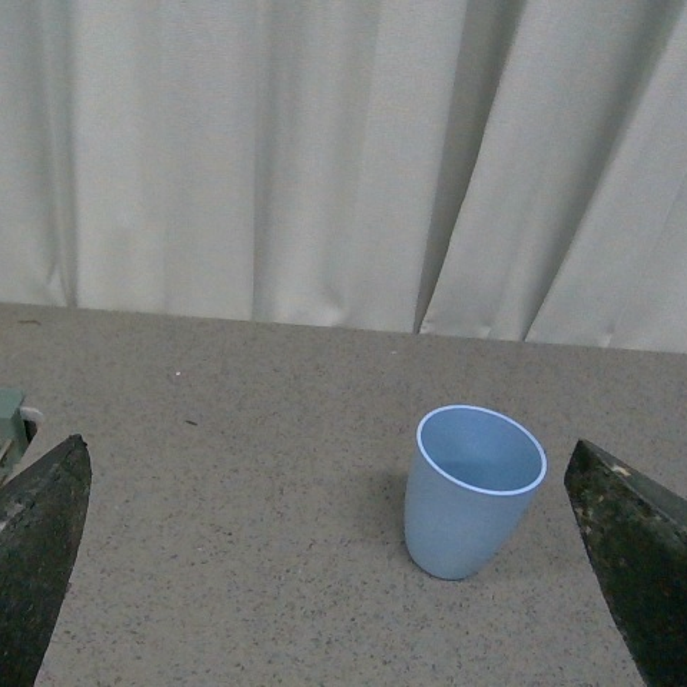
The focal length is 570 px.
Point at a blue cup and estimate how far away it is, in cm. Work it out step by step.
Location: (477, 473)
Edge pixels: (456, 579), (490, 409)
Apparent size = sqrt((490 - 456)**2 + (579 - 409)**2) = 173 px
Actual size ~ 11.7 cm
Distance from the camera = focal length * actual size / apparent size = 570 * 11.7 / 173 = 38.5 cm
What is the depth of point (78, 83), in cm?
53.6
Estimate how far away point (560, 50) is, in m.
0.492
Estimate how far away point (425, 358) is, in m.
0.623
